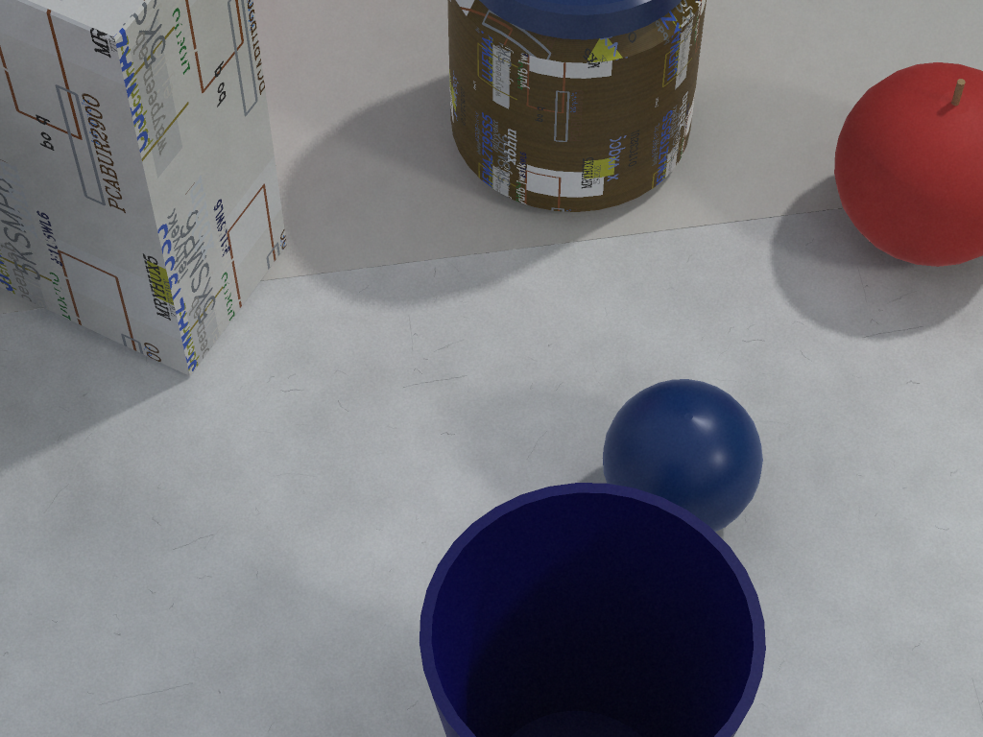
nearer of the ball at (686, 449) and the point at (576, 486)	point at (576, 486)
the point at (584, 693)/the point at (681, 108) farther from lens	point at (681, 108)
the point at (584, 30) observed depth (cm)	64
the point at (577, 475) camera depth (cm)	66
